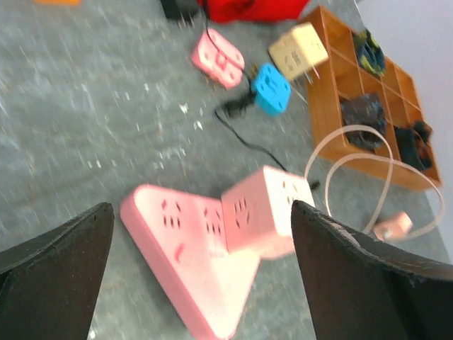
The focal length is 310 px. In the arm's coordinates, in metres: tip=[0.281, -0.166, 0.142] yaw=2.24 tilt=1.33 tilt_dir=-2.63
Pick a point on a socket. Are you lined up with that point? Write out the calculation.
Socket: at (172, 219)
Spot straight below the gripper: (112, 246)
Offset right in the image: about 0.036 m
Offset up in the image: about 0.020 m
Image right, in the arm's axes = (cos(yaw), sin(yaw)) = (cos(2.24), sin(2.24)) = (-0.620, 0.784)
Image up, in the arm's axes = (-sin(yaw), cos(yaw)) = (-0.784, -0.620)
Move = offset right * image right + offset up * image up = 0.036 * (-0.620, 0.784) + 0.020 * (-0.784, -0.620) = (-0.038, 0.016) m
Target = tip + move = (0.281, -0.166) + (-0.038, 0.016) = (0.243, -0.150) m
Distance to move = sqrt((-0.038)^2 + 0.016^2) = 0.041 m
Lined up (within 0.02 m)? 0.041 >= 0.02, so no
